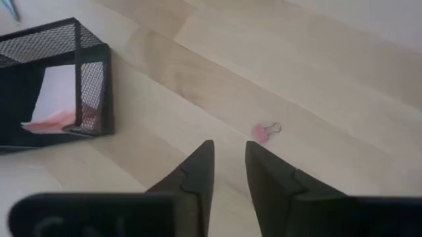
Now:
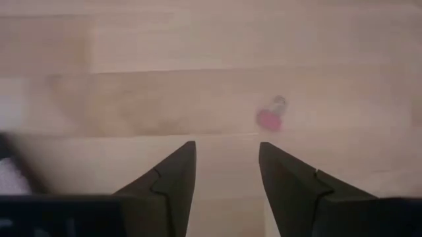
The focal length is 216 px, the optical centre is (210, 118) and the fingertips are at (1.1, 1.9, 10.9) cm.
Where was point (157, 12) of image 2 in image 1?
[235, 24]
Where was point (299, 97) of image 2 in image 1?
[290, 131]
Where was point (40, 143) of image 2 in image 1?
[122, 64]
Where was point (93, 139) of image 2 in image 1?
[150, 79]
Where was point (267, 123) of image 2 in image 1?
[258, 135]
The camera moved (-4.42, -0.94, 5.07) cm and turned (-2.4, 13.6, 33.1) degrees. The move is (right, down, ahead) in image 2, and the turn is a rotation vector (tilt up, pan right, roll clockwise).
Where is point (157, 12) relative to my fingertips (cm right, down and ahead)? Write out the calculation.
In image 1: (235, 24)
Lens distortion: small
With the camera's turn undone = (235, 24) rotated by (2.4, -13.6, -33.1) degrees = (125, 27)
Disparity in x = 125 - 157 = -32 px
Pixels from centre = 125 - 210 = -85 px
Depth = (focal length · move right - pixels from centre · move ahead) / disparity = (216 · (-4.42) - (-85) · 5.07) / (-32) = (-954.72 - (-430.95)) / (-32) = -523.77 / (-32) = 16.4 cm
Right of the camera ≈ -4.1 cm
Down from the camera ≈ -8.2 cm
Offset = (right, down, depth) - fingertips = (-4.1, -8.2, 16.4) - (1.1, 1.9, 10.9) = (-5.2, -10.1, 5.5) cm
Is that point where the fingertips would close? no
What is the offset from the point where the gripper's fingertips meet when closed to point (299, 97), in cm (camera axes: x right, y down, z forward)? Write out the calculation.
In image 1: (290, 131)
Lens distortion: small
With the camera's turn undone = (290, 131) rotated by (2.4, -13.6, -33.1) degrees = (230, 93)
Disparity in x = 230 - 299 = -69 px
Pixels from centre = 230 - 210 = 20 px
Depth = (focal length · move right - pixels from centre · move ahead) / disparity = (216 · (-4.42) - 20 · 5.07) / (-69) = (-954.72 - 101.4) / (-69) = -1056.12 / (-69) = 15.3 cm
Right of the camera = (x - centre x) · depth / focal length = (299 - 210) · 15.3 / 216 = 6.3 cm
Down from the camera = (y - centre y) · depth / focal length = (97 - 118) · 15.3 / 216 = -1.5 cm
Offset = (right, down, depth) - fingertips = (6.3, -1.5, 15.3) - (1.1, 1.9, 10.9) = (5.2, -3.4, 4.4) cm
Is that point where the fingertips would close? no
